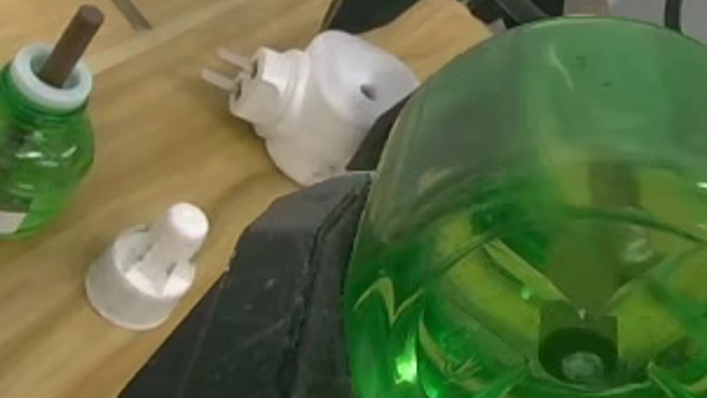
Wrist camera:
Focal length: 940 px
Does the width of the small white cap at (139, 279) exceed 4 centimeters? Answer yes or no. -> No.
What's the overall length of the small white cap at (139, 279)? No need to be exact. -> 4 centimeters.
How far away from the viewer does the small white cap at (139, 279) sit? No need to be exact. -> 28 centimeters.
